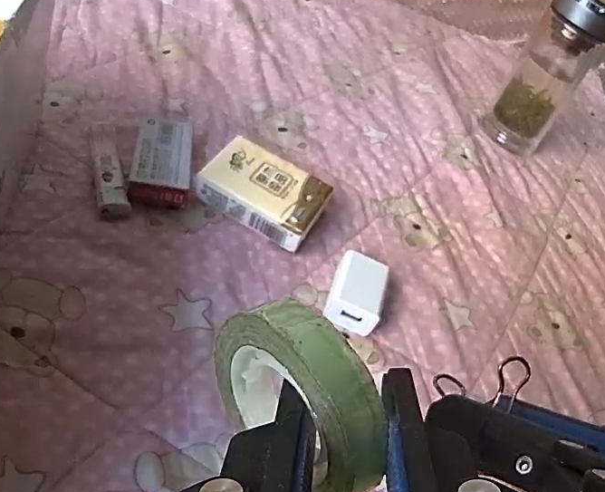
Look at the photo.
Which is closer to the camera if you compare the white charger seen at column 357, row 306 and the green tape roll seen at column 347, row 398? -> The green tape roll
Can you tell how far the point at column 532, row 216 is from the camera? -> 18.8 inches
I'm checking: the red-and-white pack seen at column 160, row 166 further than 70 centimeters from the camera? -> No
